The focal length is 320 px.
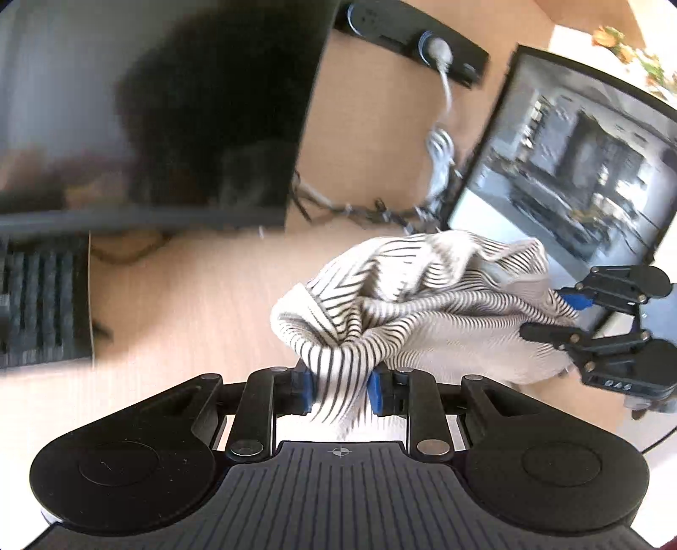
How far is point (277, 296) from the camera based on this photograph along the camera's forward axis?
0.342 metres

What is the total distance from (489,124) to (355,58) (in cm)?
24.6

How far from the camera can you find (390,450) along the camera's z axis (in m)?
0.062

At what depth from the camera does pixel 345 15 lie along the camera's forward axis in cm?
30.4

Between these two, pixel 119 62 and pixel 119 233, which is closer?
pixel 119 62

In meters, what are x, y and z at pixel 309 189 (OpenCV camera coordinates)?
(-0.046, -0.147, 0.472)

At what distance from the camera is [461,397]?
3.49 inches

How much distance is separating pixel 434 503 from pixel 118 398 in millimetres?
245

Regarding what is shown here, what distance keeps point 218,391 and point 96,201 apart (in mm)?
212

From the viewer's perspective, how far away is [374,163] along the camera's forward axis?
500 mm

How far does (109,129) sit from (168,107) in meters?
0.048

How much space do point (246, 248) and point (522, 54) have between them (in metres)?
0.530

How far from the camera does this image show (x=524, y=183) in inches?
16.43

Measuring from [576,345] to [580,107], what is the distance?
37.2cm

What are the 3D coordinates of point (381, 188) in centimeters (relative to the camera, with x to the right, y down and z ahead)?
(7.3, -17.1, 53.8)

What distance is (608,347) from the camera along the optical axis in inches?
5.56

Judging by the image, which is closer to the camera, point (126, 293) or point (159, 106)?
point (159, 106)

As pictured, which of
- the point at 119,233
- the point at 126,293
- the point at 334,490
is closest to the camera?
the point at 334,490

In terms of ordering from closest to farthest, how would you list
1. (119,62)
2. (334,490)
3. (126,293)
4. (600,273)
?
(334,490) < (119,62) < (600,273) < (126,293)

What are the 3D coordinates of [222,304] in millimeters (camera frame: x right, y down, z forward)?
(-118, 19, 309)

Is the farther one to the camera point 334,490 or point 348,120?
point 348,120

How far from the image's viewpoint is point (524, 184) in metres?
0.416

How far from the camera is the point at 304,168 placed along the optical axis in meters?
0.454
